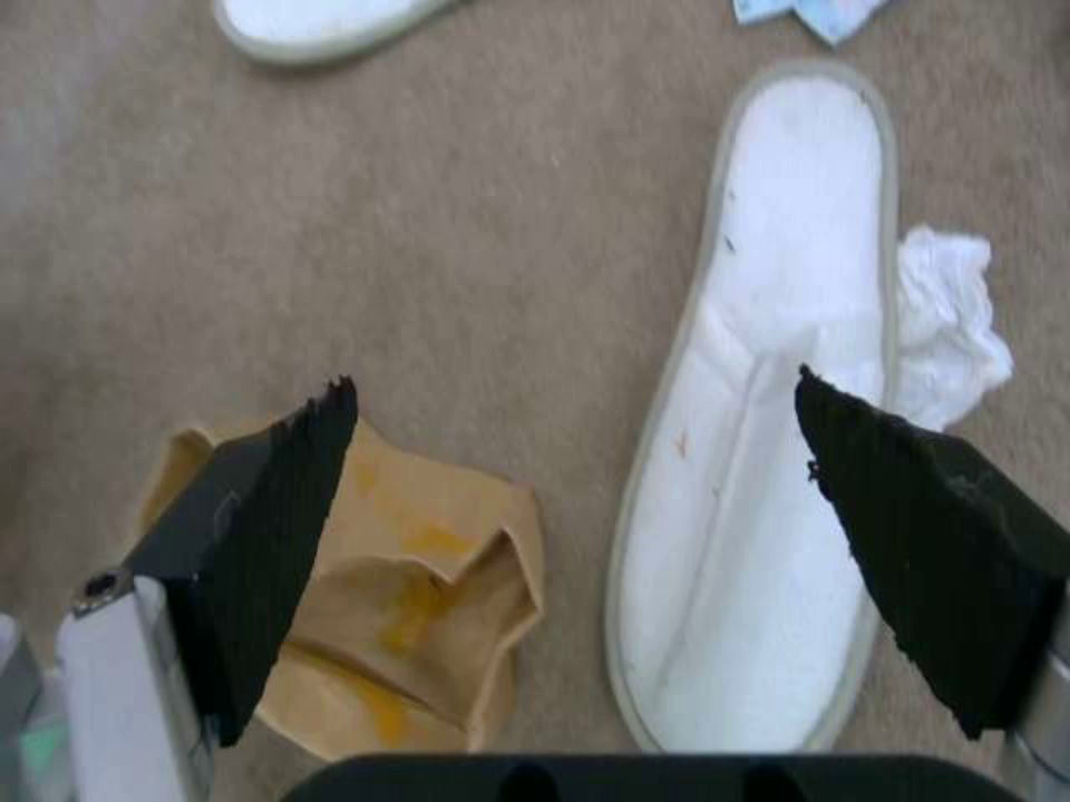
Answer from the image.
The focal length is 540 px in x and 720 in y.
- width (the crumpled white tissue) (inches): 1.6
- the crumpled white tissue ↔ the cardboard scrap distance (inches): 10.9
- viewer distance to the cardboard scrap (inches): 10.1
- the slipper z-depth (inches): 8.9
